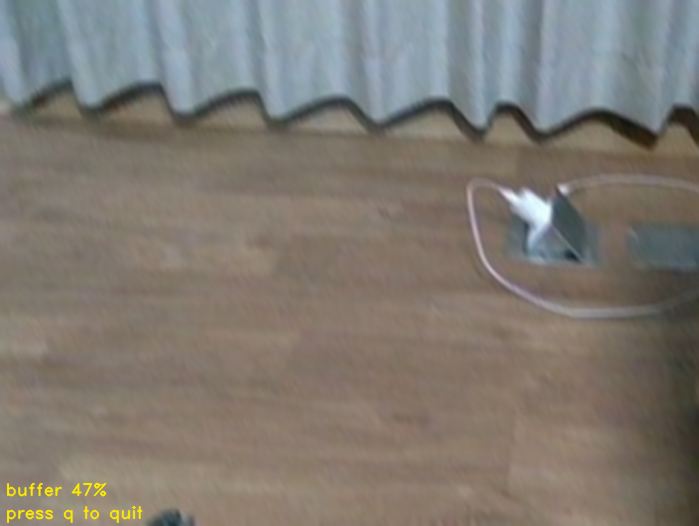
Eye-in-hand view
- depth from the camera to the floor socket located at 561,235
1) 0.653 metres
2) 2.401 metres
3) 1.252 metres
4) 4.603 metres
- 3
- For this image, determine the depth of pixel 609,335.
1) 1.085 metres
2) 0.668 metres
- 1
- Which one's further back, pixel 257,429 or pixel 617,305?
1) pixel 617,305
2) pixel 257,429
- 1
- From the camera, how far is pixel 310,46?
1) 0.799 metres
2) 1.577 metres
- 2
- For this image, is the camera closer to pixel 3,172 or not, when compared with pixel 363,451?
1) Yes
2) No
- 2
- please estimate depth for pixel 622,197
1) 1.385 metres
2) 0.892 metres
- 1
